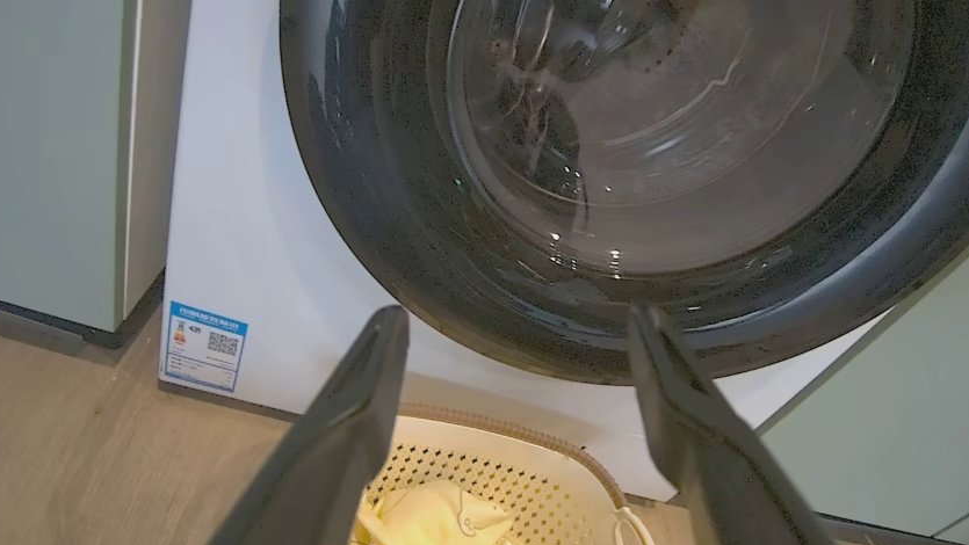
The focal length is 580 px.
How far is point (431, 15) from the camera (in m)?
0.352
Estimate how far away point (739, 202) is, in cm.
46.0
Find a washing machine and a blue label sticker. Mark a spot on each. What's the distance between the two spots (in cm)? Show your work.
Washing machine: at (679, 72), depth ≈ 40.5 cm
Blue label sticker: at (204, 335), depth ≈ 52.0 cm
Gap across the image ≈ 45.0 cm
Depth gap = 52.0 - 40.5 = 11.5 cm
Straight-line distance = √(gap across the image² + depth gap²) = √(45.0² + 11.5²) = 46.4 cm
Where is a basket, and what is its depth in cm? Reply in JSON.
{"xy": [508, 463], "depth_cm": 56.1}
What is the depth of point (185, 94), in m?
0.382
